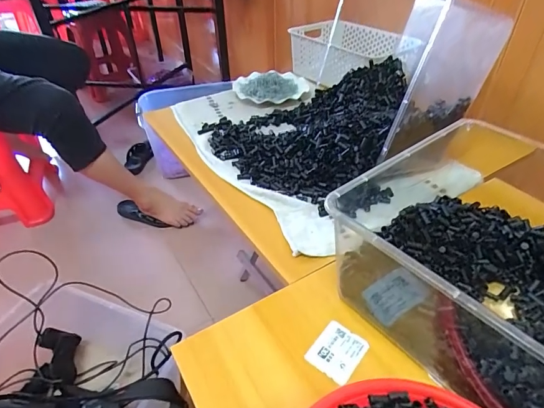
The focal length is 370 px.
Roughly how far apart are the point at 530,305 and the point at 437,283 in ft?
0.762

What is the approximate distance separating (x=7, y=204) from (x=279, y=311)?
4.046ft

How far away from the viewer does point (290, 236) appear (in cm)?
53.5

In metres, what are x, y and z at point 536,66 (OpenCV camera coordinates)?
(0.540, -0.282, 0.746)

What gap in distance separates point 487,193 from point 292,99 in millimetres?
454

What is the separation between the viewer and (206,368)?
39.1 cm

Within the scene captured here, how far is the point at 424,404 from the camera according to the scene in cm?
33.8

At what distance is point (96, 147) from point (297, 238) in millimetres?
889

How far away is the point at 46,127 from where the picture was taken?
107.8 cm

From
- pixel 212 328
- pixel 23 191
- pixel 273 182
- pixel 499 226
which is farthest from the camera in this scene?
pixel 23 191

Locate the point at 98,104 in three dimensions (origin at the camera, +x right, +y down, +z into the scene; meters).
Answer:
(-0.991, -0.565, 2.080)

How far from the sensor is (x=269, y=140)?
69.5cm

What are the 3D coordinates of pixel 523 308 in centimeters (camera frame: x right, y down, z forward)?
(29.6, 12.4, 43.0)

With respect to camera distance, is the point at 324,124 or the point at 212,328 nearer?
the point at 212,328

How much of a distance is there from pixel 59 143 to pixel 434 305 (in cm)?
112.2

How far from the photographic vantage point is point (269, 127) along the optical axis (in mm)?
786

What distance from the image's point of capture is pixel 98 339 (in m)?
0.700

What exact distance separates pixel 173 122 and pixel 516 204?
0.683 meters

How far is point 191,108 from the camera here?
2.834 feet

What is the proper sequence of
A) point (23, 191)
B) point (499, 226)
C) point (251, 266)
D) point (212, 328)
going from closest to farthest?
point (212, 328) < point (499, 226) < point (251, 266) < point (23, 191)

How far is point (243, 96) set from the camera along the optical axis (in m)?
0.867

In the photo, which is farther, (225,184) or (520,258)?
(225,184)
